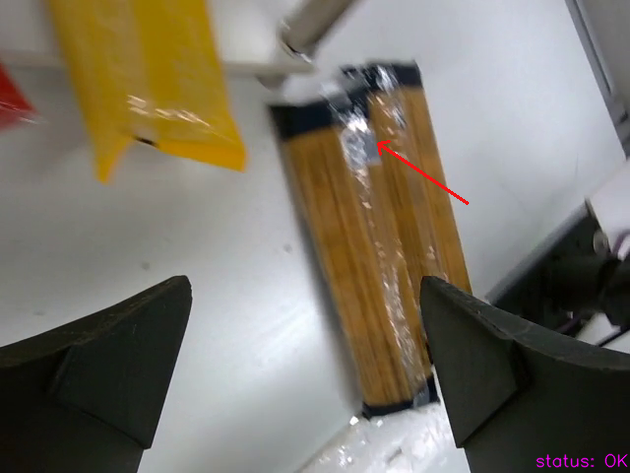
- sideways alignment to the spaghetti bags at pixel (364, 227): Right by 4.4 cm.
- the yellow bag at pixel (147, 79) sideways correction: Left by 8.0 cm.
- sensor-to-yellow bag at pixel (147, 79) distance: 19.4 cm.
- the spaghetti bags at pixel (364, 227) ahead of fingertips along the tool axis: 12.1 cm.
